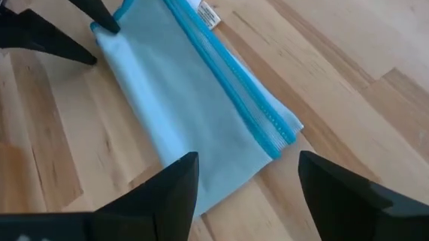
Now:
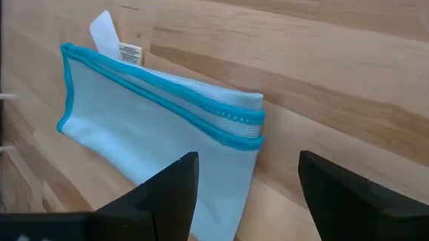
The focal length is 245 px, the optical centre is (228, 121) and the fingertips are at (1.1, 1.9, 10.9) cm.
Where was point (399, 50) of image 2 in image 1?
[397, 144]
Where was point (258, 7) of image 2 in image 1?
[327, 57]
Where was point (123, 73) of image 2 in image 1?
[198, 28]
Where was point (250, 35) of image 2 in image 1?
[309, 71]
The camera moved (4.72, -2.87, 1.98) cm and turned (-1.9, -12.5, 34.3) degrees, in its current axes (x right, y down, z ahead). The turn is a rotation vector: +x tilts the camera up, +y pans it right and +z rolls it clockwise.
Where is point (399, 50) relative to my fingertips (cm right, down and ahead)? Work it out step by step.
Match in image 1: (397, 144)
Lens distortion: small
Corrected for the turn = (397, 144) rotated by (1.9, 12.5, -34.3) degrees = (466, 3)
Shift in x = 466 − 399 = 67 px
Pixels from centre = 466 − 228 = 238 px
Depth = (focal length × move right − pixels from centre × move ahead) / shift = (245 × 4.72 − 238 × 1.98) / 67 = (1156.4 − 471.24) / 67 = 685.16 / 67 = 10.2 cm
Right of the camera = (x − centre x) × depth / focal length = (399 − 228) × 10.2 / 245 = 7.1 cm
Down from the camera = (y − centre y) × depth / focal length = (50 − 121) × 10.2 / 245 = -3.0 cm
Offset = (right, down, depth) − fingertips = (7.1, -3.0, 10.2) − (1.1, 1.9, 10.9) = (6.0, -4.9, -0.7) cm
Is that point where the fingertips would close? no
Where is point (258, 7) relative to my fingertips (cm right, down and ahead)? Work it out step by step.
Match in image 1: (327, 57)
Lens distortion: small
Corrected for the turn = (327, 57) rotated by (1.9, 12.5, -34.3) degrees = (329, -25)
Shift in x = 329 − 258 = 71 px
Pixels from centre = 329 − 228 = 101 px
Depth = (focal length × move right − pixels from centre × move ahead) / shift = (245 × 4.72 − 101 × 1.98) / 71 = (1156.4 − 199.98) / 71 = 956.42 / 71 = 13.5 cm
Right of the camera = (x − centre x) × depth / focal length = (258 − 228) × 13.5 / 245 = 1.7 cm
Down from the camera = (y − centre y) × depth / focal length = (7 − 121) × 13.5 / 245 = -6.3 cm
Offset = (right, down, depth) − fingertips = (1.7, -6.3, 13.5) − (1.1, 1.9, 10.9) = (0.6, -8.2, 2.6) cm
Is that point where the fingertips would close? no
